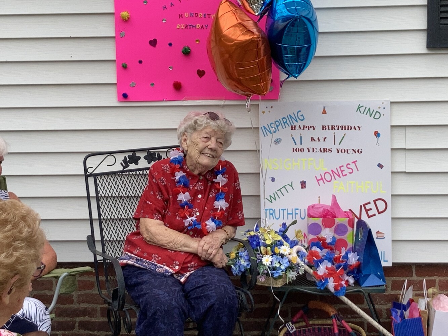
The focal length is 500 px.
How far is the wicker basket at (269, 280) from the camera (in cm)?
264.3
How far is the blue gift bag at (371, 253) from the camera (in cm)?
268.9
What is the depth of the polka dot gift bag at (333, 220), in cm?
295.3
